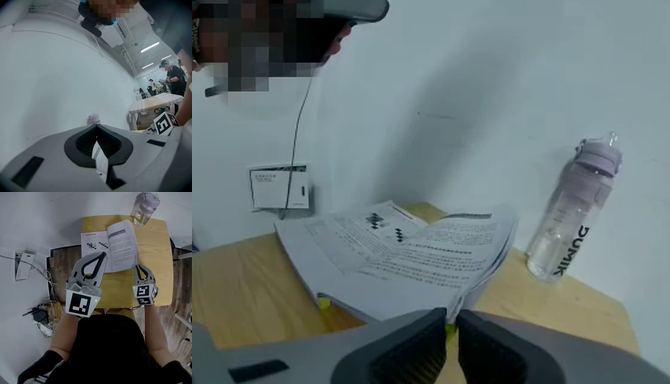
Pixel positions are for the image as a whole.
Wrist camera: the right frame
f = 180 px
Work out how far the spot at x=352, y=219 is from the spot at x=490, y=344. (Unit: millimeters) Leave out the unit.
329

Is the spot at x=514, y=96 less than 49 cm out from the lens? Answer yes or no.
Yes

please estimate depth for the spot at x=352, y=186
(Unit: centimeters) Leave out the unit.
83.8

